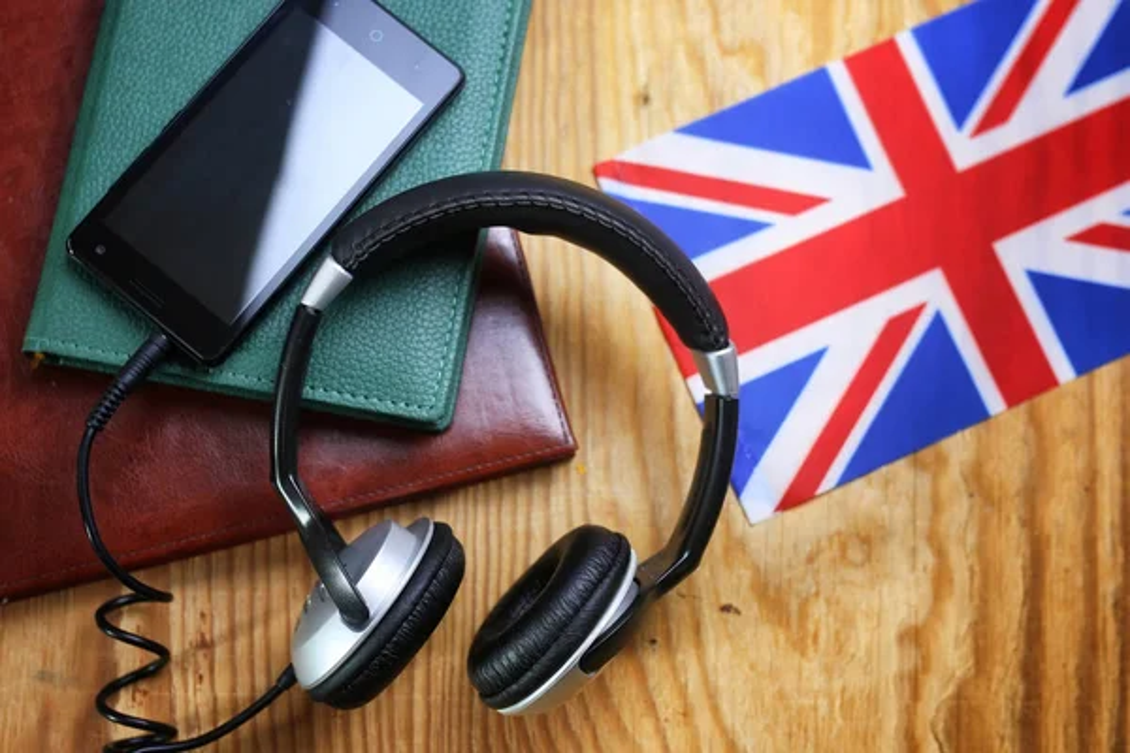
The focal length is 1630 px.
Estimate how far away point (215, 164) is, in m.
0.610
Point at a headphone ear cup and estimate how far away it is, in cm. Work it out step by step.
Pixel: (400, 627)
Endpoints: (338, 706), (460, 544)
Size in the image = sqrt((460 - 338)^2 + (706 - 544)^2) = 203 px
Physical size: about 6.8 cm
Distance from the camera = focal length * physical size / size in the image = 1630 * 6.8 / 203 = 54.6 cm
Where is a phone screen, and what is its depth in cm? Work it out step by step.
Pixel: (264, 166)
Endpoints: (162, 268), (362, 57)
Size in the image = sqrt((362 - 162)^2 + (268 - 57)^2) = 291 px
Physical size: about 10.9 cm
Distance from the camera = focal length * physical size / size in the image = 1630 * 10.9 / 291 = 61.1 cm
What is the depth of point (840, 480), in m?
0.643
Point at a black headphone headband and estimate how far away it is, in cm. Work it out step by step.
Pixel: (528, 217)
Endpoints: (302, 300), (735, 386)
Size in the image = sqrt((735 - 302)^2 + (386 - 300)^2) = 441 px
Physical size: about 15.0 cm
Distance from the camera = focal length * physical size / size in the image = 1630 * 15.0 / 441 = 55.4 cm
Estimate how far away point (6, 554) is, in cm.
62.2
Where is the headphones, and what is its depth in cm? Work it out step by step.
Pixel: (426, 552)
Endpoints: (370, 699), (577, 187)
Size in the image = sqrt((577 - 370)^2 + (699 - 187)^2) = 552 px
Physical size: about 18.7 cm
Distance from the camera = focal length * physical size / size in the image = 1630 * 18.7 / 552 = 55.2 cm
